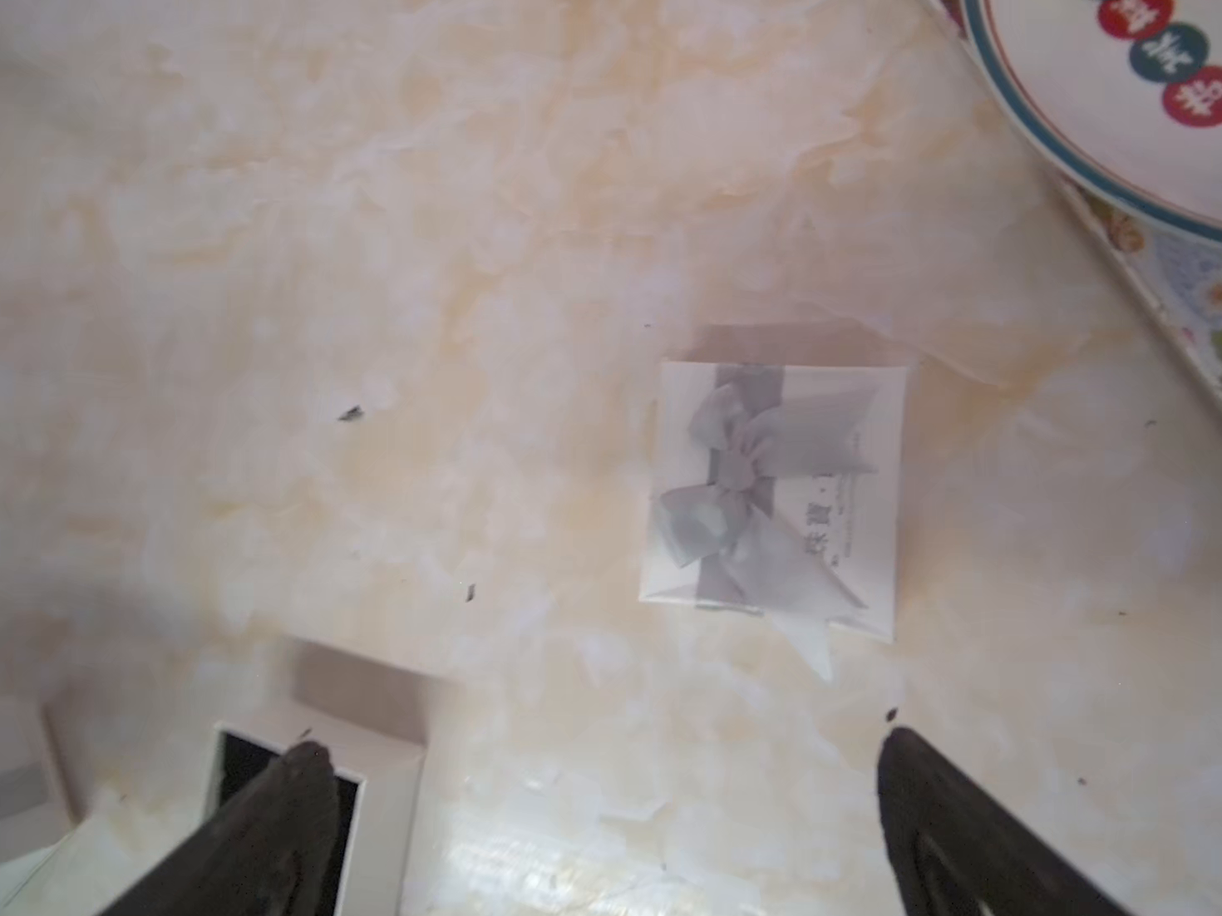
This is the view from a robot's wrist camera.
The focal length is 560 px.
[request] Would lifting the white bow-topped box at x=800, y=526 straight up in the picture leave it on the right side of the image?
[reply] Yes.
[request] A puck slides from the white bow-topped box at x=800, y=526 horizontally toward the right border of the image. Will it go over the image's central vertical line?
[reply] No.
